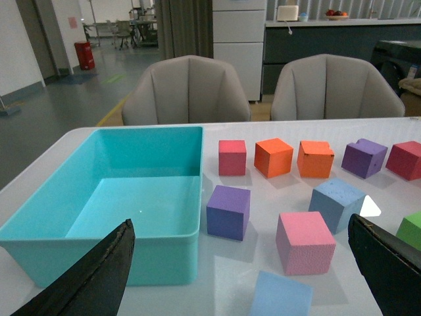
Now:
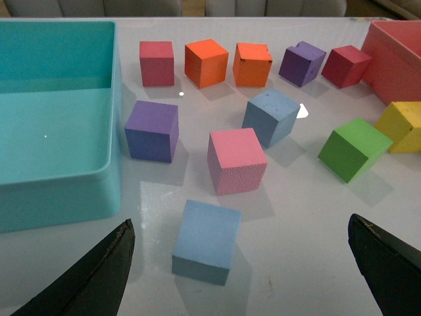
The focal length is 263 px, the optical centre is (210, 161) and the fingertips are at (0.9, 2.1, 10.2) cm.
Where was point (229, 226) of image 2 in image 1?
[300, 299]
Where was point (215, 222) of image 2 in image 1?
[287, 293]
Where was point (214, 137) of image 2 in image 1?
[283, 217]
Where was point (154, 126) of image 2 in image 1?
[231, 206]
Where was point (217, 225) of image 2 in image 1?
[288, 296]
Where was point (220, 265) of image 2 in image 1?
out of view
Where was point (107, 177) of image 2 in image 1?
[192, 243]
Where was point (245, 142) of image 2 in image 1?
[313, 224]
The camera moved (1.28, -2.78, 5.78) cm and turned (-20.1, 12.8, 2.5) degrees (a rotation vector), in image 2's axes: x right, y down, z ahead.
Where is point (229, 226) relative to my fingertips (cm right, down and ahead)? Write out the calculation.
In image 1: (300, 299)
Lens distortion: small
Without the rotation = (300, 299) rotated by (20.1, -12.8, -2.5) degrees = (235, 190)
Disparity in y = 190 - 226 = -36 px
Pixels from centre = 190 - 161 = 29 px
Depth = (focal length * move down - pixels from centre * move ahead) / disparity = (263 * (-2.78) - 29 * 5.78) / (-36) = (-731.14 - 167.62) / (-36) = -898.76 / (-36) = 25.0 cm
Right of the camera = (x - centre x) * depth / focal length = (229 - 210) * 25.0 / 263 = 1.8 cm
Down from the camera = (y - centre y) * depth / focal length = (226 - 161) * 25.0 / 263 = 6.2 cm
Offset = (right, down, depth) - fingertips = (1.8, 6.2, 25.0) - (0.9, 2.1, 10.2) = (0.9, 4.1, 14.8) cm
Would the fingertips close on that exact spot? no
